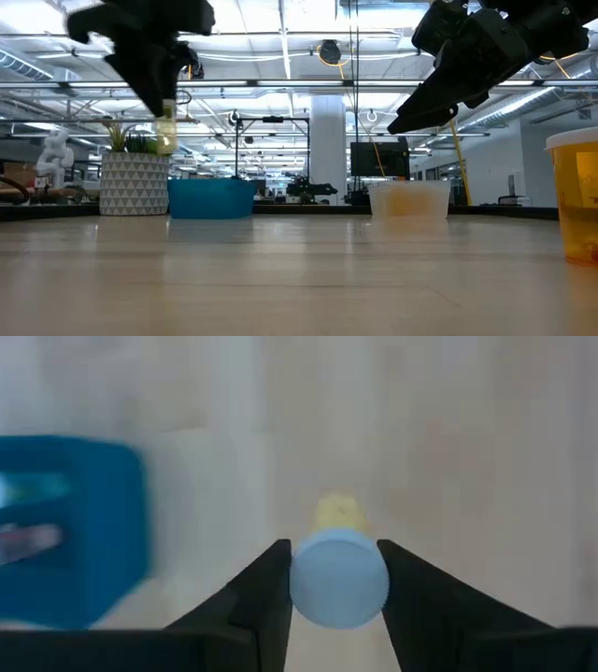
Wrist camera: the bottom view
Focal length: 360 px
Operator: what is distance between the small pale medicine bottle at pixel (338, 574) and the spot at pixel (213, 587)
Give it in mm.
Robot: 203 mm
Operator: Of the spot at pixel (379, 558) and the spot at pixel (102, 581), which has the smaller depth?
Robot: the spot at pixel (379, 558)
Operator: Taking depth into account, what's the distance between the spot at pixel (102, 581) and the spot at pixel (527, 527) (mm)?
Robot: 268 mm
Operator: Estimate depth: the spot at pixel (358, 656). Give it in mm.
Robot: 250 mm
Operator: If I'm looking through this camera, how far away is the small pale medicine bottle at pixel (338, 574) (mm)?
Robot: 88 mm
Operator: I'm wondering how far the spot at pixel (358, 656) is from the spot at pixel (379, 558). Give it in mm.
Robot: 188 mm
Operator: If I'm looking through this camera, how far away is the spot at pixel (213, 587) (mm)?
Robot: 271 mm
